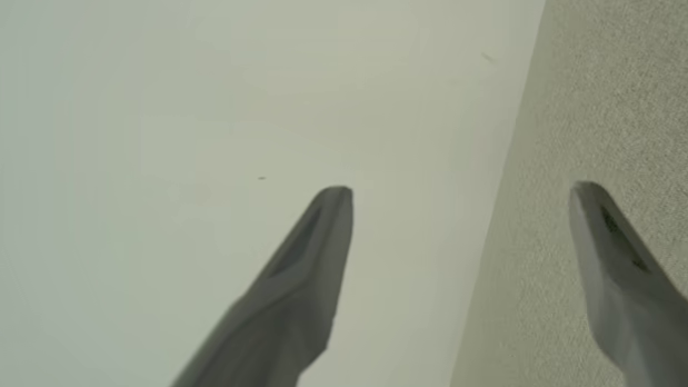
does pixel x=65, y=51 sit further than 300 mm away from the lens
yes

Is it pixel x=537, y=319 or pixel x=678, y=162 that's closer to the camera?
pixel x=678, y=162

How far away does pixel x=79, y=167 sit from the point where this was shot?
about 738 mm

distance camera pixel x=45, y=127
about 713 mm

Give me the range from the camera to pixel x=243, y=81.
about 645 mm

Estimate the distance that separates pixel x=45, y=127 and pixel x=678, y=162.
about 703 mm

